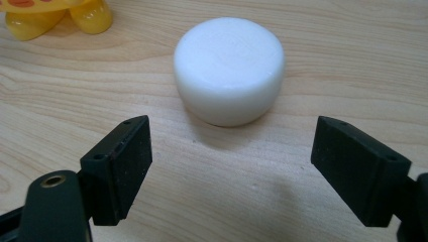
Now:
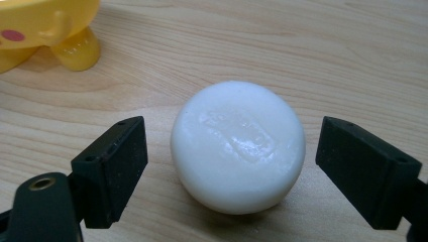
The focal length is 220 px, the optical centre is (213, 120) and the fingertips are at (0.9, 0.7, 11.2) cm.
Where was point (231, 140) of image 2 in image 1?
[223, 54]
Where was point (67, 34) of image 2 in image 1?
out of view
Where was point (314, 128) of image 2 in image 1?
[300, 65]
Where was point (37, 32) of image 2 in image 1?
out of view
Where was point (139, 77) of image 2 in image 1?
[147, 35]
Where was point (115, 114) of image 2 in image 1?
[127, 63]
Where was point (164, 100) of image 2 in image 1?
[168, 51]
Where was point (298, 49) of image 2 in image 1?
[286, 7]
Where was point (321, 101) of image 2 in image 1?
[306, 44]
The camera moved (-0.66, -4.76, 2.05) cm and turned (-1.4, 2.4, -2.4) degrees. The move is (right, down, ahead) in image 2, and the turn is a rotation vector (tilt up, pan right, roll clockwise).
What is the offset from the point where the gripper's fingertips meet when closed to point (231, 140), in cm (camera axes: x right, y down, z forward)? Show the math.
Same point in image 1: (223, 54)
Lens distortion: small
Without the rotation = (223, 54) rotated by (1.4, -2.4, 2.4) degrees = (217, 48)
Disparity in y = 48 - 140 = -92 px
Pixels from centre = 48 - 120 = -72 px
Depth = (focal length · move down - pixels from centre · move ahead) / disparity = (220 · (-4.76) - (-72) · 2.05) / (-92) = (-1047.2 - (-147.6)) / (-92) = -899.6 / (-92) = 9.8 cm
Right of the camera = (x - centre x) · depth / focal length = (231 - 213) · 9.8 / 220 = 0.8 cm
Down from the camera = (y - centre y) · depth / focal length = (140 - 120) · 9.8 / 220 = 0.9 cm
From the fingertips = (right, down, depth) - fingertips = (0.8, 0.9, 9.8) - (0.9, 0.7, 11.2) = (-0.1, 0.2, -1.4) cm
Would the fingertips close on that exact spot? yes
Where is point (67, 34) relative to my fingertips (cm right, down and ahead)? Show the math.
Same point in image 1: out of view, so can't triangulate
Depth by eye ≈ 13.7 cm
Right of the camera = (x - centre x) · depth / focal length = (67 - 213) · 13.7 / 220 = -9.1 cm
Down from the camera = (y - centre y) · depth / focal length = (34 - 120) · 13.7 / 220 = -5.4 cm
From the fingertips = (right, down, depth) - fingertips = (-9.1, -5.4, 13.7) - (0.9, 0.7, 11.2) = (-10.0, -6.1, 2.5) cm
Would the fingertips close on that exact spot? no
